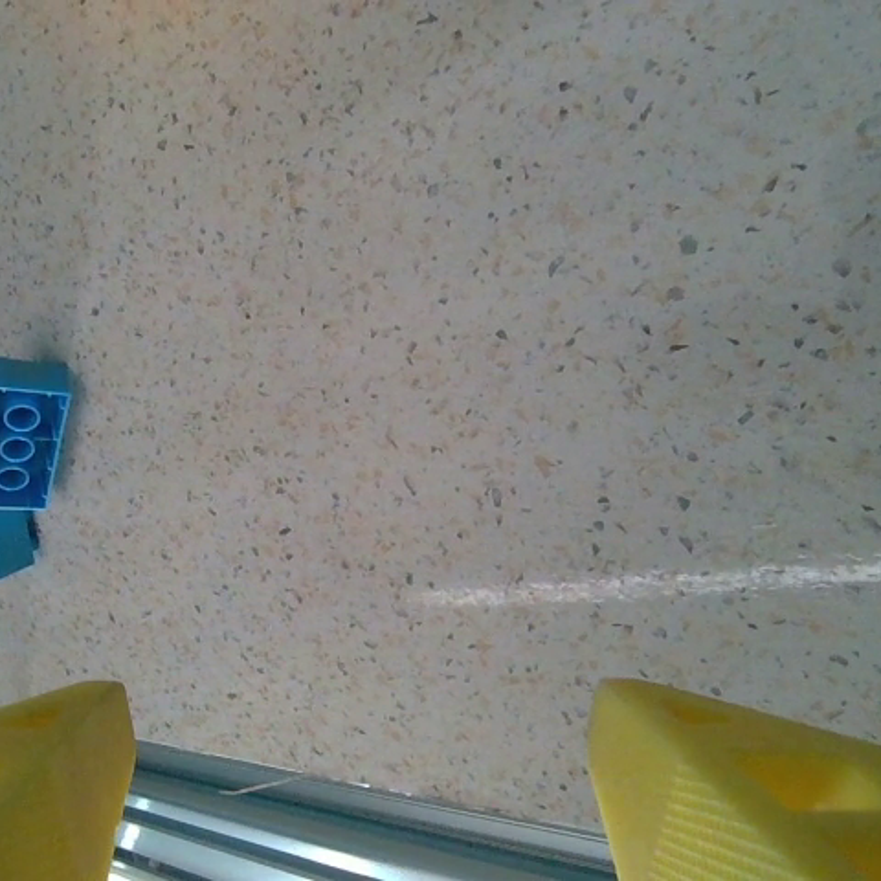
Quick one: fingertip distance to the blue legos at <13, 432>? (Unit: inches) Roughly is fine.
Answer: 9
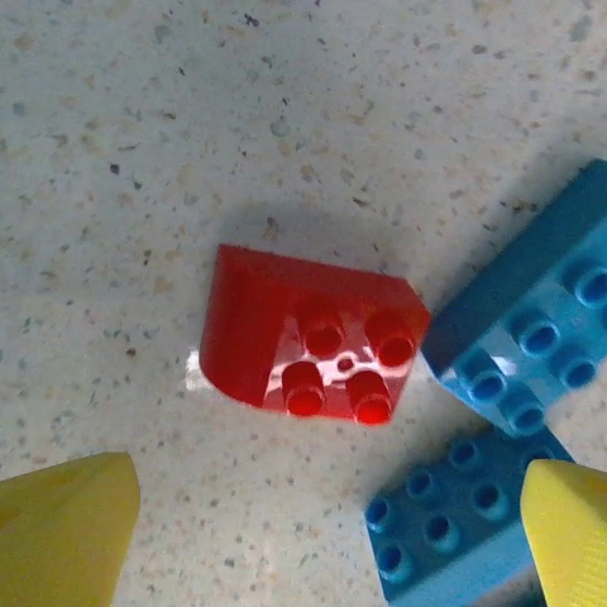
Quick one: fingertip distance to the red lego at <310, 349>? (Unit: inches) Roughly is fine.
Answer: 1
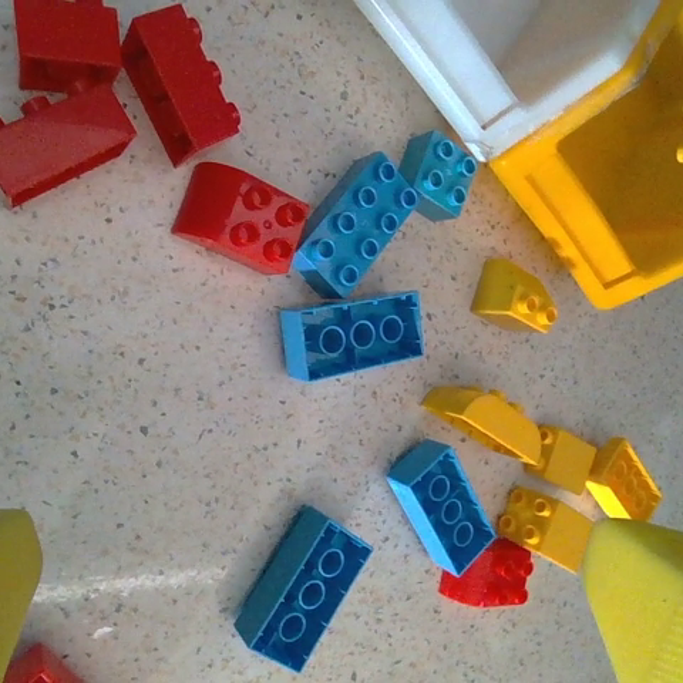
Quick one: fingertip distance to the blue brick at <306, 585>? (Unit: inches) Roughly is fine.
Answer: 7
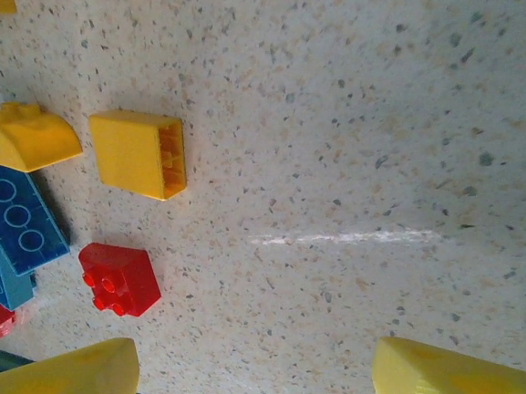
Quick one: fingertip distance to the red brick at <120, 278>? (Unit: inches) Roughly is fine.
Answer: 5
